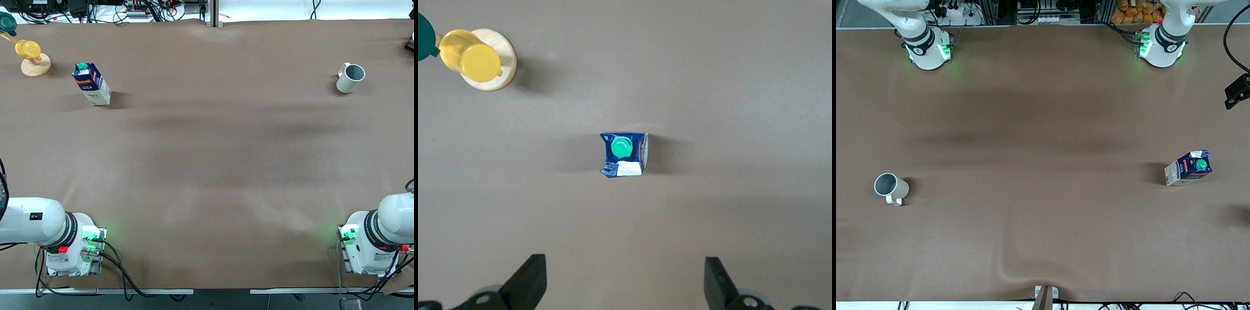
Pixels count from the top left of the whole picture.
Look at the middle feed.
Question: My fingers need to get to the carton at x=624, y=154. Left or right, up or down, forward or back, by how much each?
Answer: Reaching the carton at x=624, y=154 means the fingers travel 19mm left, 64mm up and 267mm forward.

